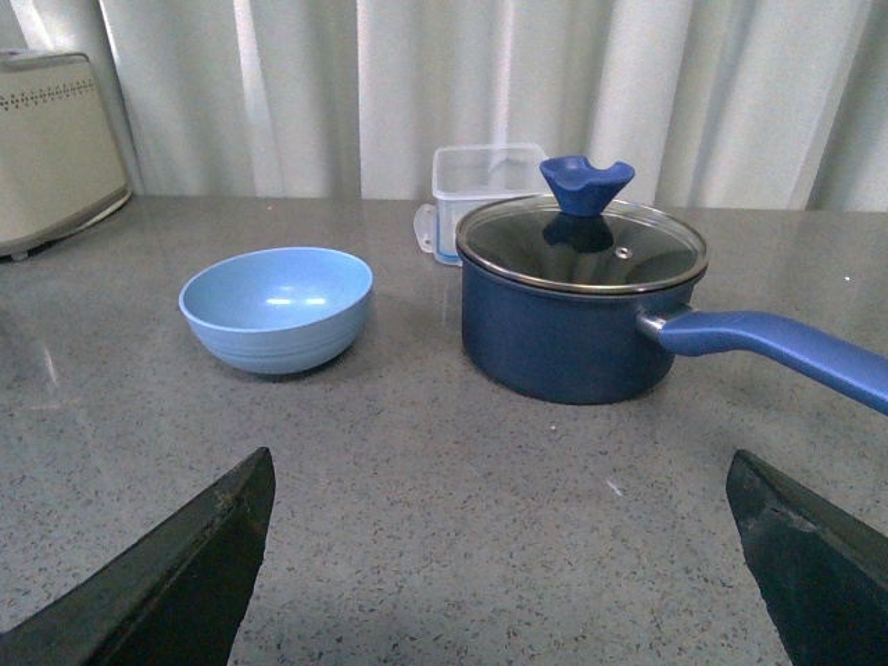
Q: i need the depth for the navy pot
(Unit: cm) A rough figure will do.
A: Measured from the camera, the navy pot is 32 centimeters away.
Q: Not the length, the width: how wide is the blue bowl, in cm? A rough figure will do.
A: The breadth of the blue bowl is about 12 centimeters.
